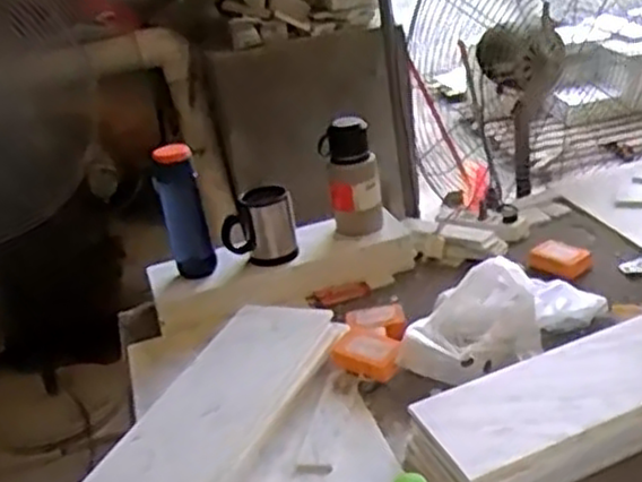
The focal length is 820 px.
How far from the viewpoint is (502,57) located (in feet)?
5.68

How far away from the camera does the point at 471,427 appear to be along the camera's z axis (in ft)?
3.07

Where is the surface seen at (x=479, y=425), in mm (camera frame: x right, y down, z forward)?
(184, 214, 935)

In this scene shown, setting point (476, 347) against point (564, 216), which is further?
point (564, 216)

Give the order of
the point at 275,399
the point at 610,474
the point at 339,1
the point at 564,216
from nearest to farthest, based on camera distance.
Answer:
1. the point at 610,474
2. the point at 275,399
3. the point at 564,216
4. the point at 339,1

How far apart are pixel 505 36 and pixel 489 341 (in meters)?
0.82

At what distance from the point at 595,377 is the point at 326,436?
1.126 feet

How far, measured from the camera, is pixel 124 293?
2.63 meters

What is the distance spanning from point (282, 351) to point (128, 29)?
1773 mm

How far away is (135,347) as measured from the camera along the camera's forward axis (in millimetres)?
1351

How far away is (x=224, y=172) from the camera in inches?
96.99

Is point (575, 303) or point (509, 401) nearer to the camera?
point (509, 401)

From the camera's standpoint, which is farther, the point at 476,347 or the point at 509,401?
the point at 476,347

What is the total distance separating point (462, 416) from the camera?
3.119 ft

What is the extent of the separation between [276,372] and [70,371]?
1.58 m

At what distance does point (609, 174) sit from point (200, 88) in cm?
132.5

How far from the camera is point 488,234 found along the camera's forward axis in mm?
1435

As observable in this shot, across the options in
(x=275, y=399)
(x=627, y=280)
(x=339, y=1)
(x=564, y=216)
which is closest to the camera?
(x=275, y=399)

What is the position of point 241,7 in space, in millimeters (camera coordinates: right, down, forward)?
(-231, -687, 2472)

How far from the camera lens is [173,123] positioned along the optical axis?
8.654ft

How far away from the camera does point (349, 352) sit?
116.9 cm

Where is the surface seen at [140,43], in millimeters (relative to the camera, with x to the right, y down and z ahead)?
(-533, -588, 2532)

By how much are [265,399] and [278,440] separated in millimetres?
83
